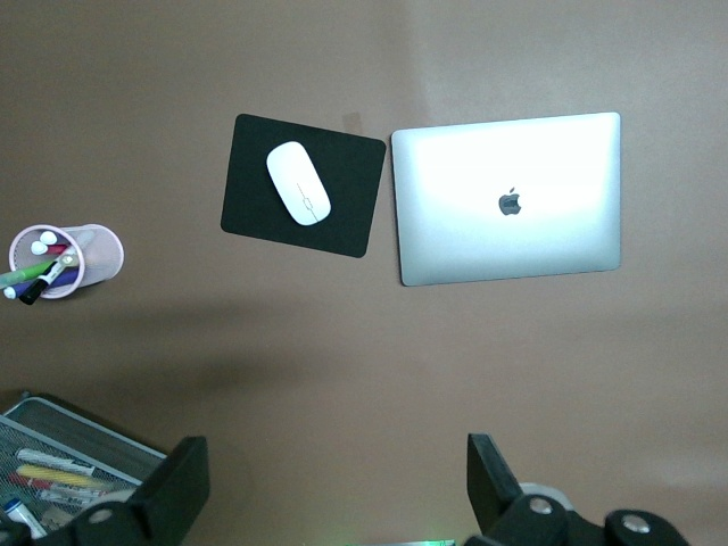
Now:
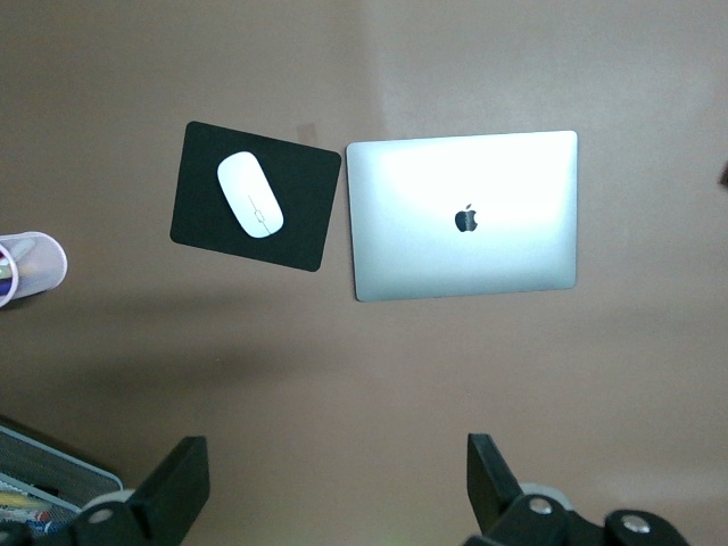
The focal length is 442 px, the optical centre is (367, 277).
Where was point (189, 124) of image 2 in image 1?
[238, 116]
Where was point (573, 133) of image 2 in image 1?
[616, 115]
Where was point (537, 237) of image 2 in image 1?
[580, 219]
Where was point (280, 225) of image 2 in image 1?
[327, 213]
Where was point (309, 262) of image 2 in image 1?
[356, 248]
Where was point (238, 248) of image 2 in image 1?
[287, 236]
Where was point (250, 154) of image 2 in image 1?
[298, 143]
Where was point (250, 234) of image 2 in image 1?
[299, 222]
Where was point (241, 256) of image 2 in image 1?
[289, 244]
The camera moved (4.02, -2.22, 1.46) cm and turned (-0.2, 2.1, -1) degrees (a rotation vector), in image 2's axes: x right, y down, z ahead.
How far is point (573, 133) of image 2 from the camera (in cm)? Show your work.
Same point in image 1: (616, 115)
Lens distortion: small
With the camera's turn undone = (616, 115) rotated by (0.2, -2.1, 1) degrees = (598, 121)
Shift in x = 598 - 573 = 25 px
Pixels from centre = 598 - 367 = 231 px
Depth = (focal length * move right - pixels from centre * move ahead) / shift = (442 * 4.02 - 231 * 1.46) / 25 = (1776.84 - 337.26) / 25 = 1439.58 / 25 = 57.6 cm
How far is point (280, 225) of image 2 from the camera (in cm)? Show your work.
Same point in image 1: (327, 213)
Lens distortion: small
With the camera's turn undone = (327, 213) rotated by (0.2, -2.1, 1) degrees = (312, 210)
Shift in x = 312 - 280 = 32 px
Pixels from centre = 312 - 367 = -55 px
Depth = (focal length * move right - pixels from centre * move ahead) / shift = (442 * 4.02 - (-55) * 1.46) / 32 = (1776.84 - (-80.3)) / 32 = 1857.14 / 32 = 58.0 cm
